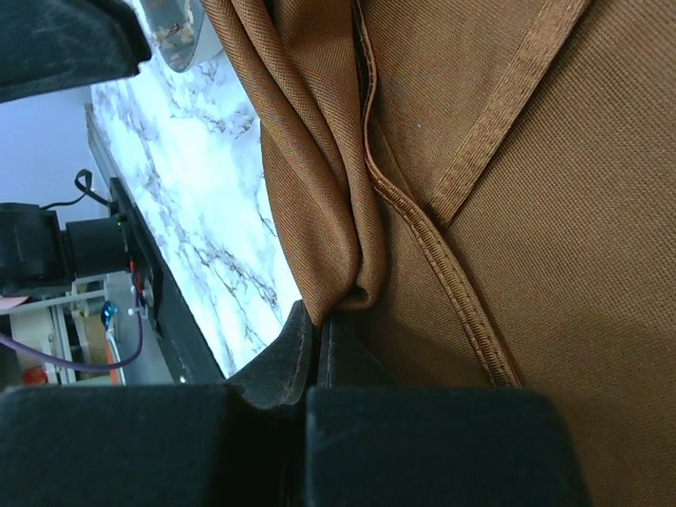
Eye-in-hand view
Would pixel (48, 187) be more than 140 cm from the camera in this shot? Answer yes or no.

no

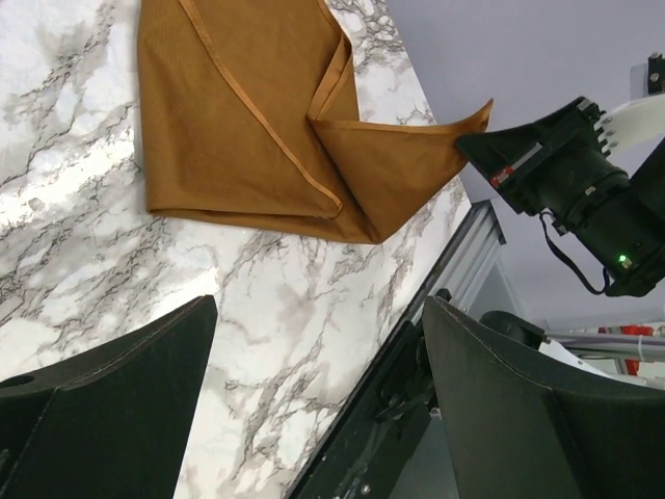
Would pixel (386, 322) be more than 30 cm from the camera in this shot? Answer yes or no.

yes

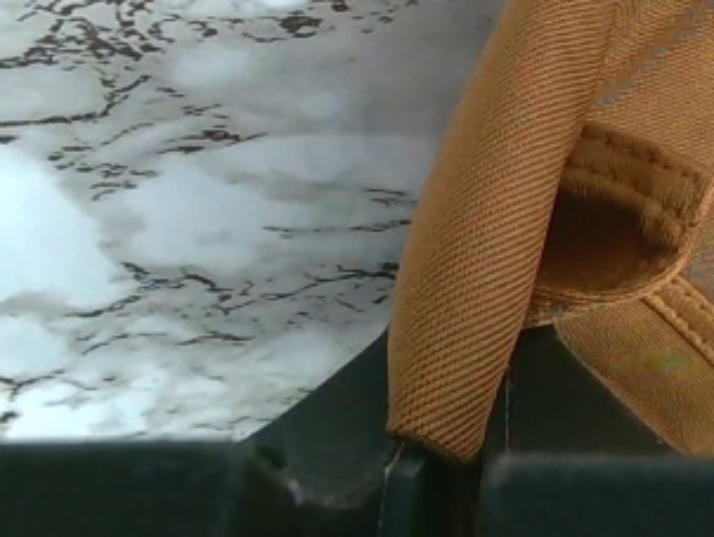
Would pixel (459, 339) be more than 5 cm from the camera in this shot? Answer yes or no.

yes

